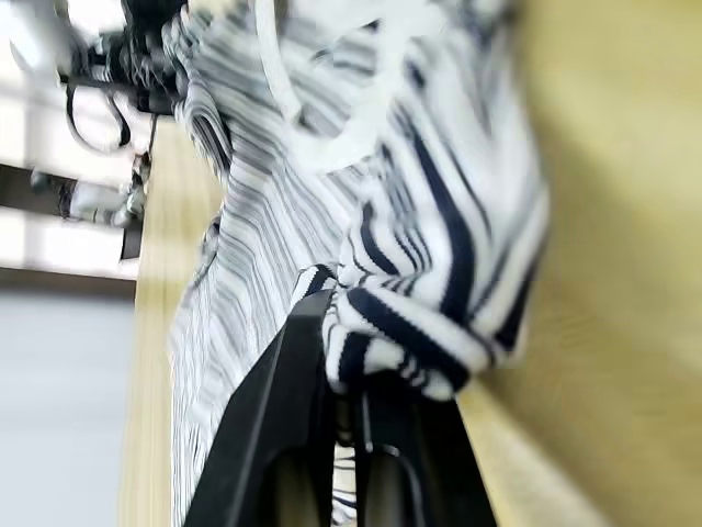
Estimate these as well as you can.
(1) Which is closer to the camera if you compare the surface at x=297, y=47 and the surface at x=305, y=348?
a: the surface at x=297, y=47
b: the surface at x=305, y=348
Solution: b
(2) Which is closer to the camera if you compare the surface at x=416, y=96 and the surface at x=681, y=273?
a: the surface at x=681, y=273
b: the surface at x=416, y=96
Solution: a
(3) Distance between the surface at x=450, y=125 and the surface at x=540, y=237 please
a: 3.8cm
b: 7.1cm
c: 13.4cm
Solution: a
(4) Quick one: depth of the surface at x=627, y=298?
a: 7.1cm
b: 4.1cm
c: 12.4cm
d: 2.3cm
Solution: a
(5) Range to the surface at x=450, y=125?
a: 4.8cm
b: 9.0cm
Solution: b
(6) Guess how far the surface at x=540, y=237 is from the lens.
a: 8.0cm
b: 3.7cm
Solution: a
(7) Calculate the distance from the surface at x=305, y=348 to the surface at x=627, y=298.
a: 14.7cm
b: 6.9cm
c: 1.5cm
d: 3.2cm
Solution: b
